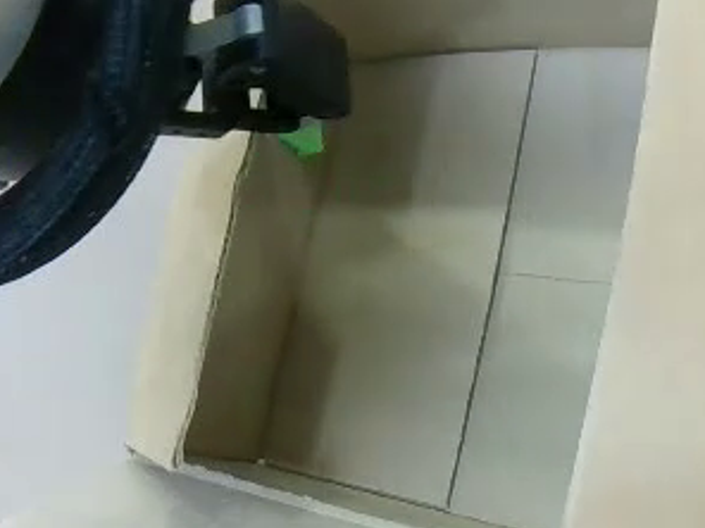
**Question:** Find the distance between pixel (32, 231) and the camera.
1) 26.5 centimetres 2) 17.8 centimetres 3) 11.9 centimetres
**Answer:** 2)

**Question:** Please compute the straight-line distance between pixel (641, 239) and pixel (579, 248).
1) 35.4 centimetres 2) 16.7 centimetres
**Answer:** 2)

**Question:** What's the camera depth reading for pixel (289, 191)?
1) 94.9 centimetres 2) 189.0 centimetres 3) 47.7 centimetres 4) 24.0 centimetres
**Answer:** 3)

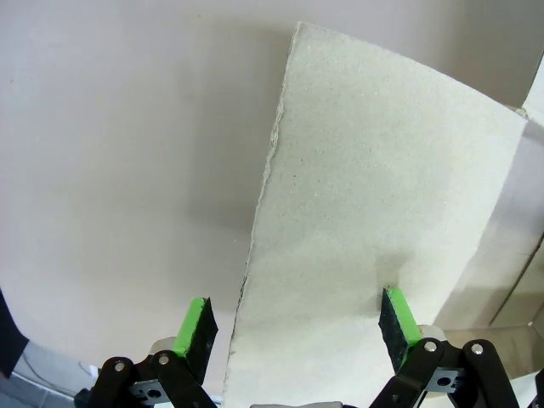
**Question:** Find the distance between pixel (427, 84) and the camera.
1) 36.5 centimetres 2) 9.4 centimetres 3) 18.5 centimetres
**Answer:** 2)

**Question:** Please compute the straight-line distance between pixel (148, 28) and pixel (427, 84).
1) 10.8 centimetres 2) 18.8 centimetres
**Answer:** 2)

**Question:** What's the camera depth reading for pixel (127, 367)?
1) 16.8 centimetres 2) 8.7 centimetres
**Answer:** 2)

